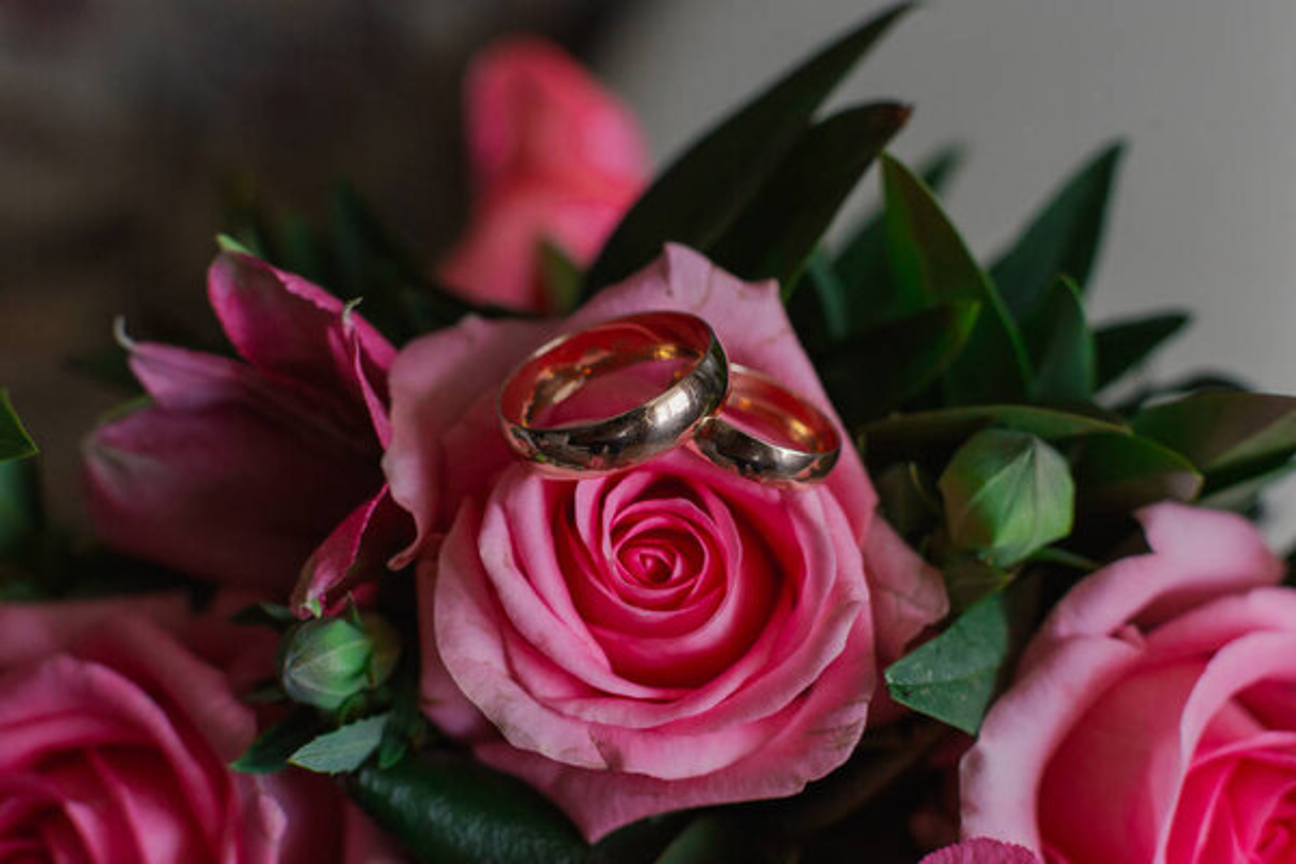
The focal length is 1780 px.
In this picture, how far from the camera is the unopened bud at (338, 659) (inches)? The unopened bud at (338, 659) sits about 7.0 inches away.
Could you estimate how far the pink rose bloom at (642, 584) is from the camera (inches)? The depth is 7.0 inches.
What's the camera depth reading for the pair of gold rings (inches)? 6.8 inches or so.
